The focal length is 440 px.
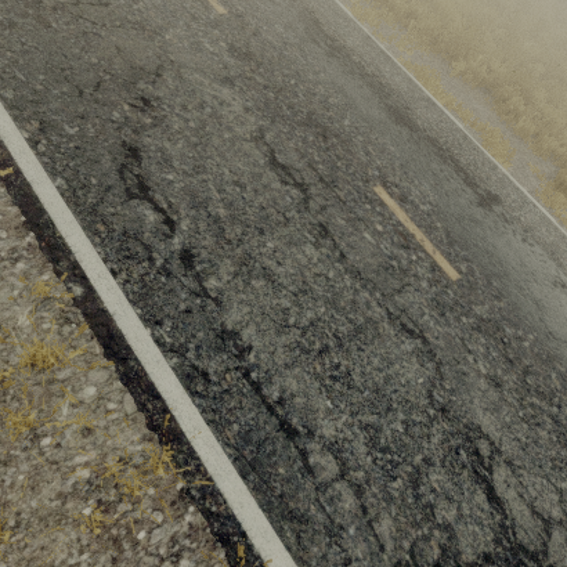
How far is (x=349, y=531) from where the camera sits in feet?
10.4

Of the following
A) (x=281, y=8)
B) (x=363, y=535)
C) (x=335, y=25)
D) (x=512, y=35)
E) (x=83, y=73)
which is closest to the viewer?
(x=363, y=535)

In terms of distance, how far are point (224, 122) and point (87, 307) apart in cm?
282

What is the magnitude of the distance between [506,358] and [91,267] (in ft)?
14.2

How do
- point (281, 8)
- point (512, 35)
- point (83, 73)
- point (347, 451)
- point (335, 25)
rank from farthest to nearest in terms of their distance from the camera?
point (512, 35), point (335, 25), point (281, 8), point (83, 73), point (347, 451)

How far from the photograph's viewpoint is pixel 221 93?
5425 millimetres

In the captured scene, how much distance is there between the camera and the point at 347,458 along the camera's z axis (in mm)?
3478

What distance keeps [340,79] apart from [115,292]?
5.28 meters

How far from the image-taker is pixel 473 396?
14.4 ft

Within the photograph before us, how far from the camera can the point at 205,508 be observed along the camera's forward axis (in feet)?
9.68

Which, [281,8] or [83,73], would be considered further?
[281,8]

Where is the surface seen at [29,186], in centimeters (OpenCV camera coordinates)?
(-216, -82, 369)

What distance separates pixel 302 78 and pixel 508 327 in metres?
4.35

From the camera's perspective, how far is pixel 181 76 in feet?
17.3

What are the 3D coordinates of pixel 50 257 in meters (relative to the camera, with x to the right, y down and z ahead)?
(-1.88, -0.20, 3.49)

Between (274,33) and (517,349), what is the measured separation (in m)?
5.63

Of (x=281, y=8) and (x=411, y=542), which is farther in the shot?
(x=281, y=8)

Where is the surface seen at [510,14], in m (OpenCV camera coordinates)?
(7.53, -8.91, 15.43)

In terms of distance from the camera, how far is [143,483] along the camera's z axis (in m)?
2.90

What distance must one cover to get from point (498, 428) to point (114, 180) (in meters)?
4.32

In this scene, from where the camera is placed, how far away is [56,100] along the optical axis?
429 centimetres

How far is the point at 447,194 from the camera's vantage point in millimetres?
6435

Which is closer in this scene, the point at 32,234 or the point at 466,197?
the point at 32,234
